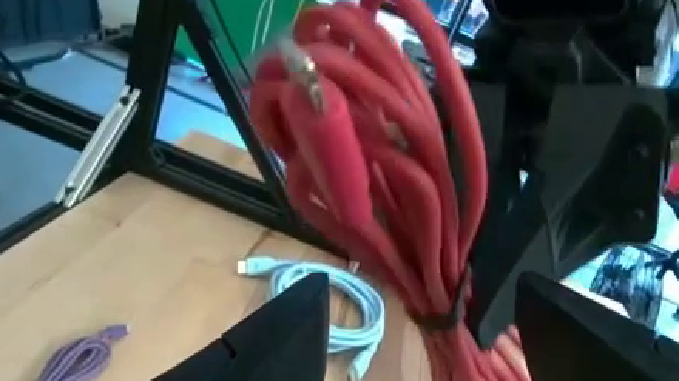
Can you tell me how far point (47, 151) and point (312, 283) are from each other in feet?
7.679

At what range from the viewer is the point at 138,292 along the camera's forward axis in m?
0.480

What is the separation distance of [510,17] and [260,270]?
0.436 meters

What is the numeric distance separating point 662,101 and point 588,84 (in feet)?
0.086

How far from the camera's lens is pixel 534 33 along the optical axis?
165 millimetres

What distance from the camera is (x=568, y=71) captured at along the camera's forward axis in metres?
0.152

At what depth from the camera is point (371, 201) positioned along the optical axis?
0.295ft

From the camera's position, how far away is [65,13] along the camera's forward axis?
2.955m

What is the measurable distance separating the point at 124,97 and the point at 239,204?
18.0 centimetres

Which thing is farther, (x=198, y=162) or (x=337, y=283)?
(x=198, y=162)

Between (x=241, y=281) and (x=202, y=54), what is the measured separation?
25.3cm

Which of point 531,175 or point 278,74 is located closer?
point 278,74

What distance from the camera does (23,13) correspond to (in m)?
2.711

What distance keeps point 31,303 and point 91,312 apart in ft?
0.149

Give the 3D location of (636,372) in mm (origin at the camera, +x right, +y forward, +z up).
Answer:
(38, 60, -24)

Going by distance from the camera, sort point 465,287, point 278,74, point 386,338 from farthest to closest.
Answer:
point 386,338 > point 465,287 > point 278,74

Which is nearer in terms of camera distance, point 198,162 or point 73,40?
point 198,162

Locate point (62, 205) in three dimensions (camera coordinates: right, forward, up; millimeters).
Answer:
(-290, 550, -17)

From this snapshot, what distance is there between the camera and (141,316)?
0.456m

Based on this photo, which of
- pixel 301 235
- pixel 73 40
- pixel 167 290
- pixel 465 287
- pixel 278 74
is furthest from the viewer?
pixel 73 40

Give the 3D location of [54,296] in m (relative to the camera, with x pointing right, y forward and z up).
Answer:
(-0.242, 0.444, -0.091)

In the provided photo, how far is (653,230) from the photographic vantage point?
0.151 metres

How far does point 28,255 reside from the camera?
476mm
